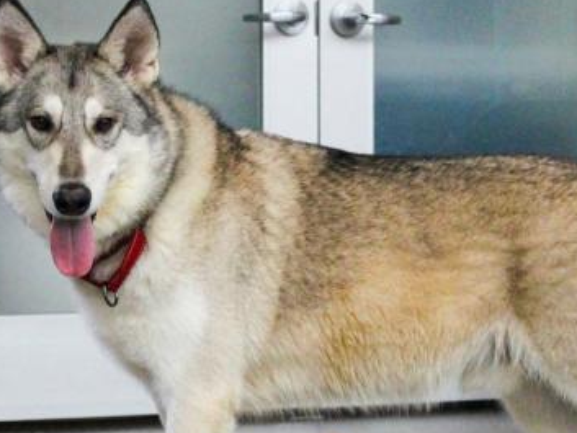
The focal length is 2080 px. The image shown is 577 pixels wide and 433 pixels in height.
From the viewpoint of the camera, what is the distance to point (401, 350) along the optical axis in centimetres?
375

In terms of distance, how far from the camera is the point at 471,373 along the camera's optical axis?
382 centimetres

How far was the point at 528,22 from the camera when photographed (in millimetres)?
6574

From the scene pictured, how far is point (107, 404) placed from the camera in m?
6.17

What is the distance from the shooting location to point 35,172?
3532 millimetres

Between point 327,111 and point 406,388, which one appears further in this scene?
point 327,111

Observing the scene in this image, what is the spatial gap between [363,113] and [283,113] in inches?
10.0

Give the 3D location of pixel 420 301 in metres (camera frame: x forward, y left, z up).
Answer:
(3.73, -0.24, -0.15)

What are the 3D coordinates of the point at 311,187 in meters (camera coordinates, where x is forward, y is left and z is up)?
(3.82, -0.04, 0.05)

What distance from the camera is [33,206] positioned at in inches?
142

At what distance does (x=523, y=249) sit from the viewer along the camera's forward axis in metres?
3.71

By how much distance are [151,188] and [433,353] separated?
600 millimetres

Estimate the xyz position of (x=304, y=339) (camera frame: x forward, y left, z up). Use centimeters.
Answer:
(372, -3, -22)

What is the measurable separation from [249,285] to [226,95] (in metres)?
2.66

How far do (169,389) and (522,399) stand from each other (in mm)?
724

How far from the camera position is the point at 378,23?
248 inches

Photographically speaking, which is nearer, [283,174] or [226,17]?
[283,174]

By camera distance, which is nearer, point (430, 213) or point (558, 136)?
point (430, 213)

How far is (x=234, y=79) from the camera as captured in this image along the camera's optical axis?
6.27 meters

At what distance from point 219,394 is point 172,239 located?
281 millimetres

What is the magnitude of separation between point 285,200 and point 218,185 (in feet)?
0.45
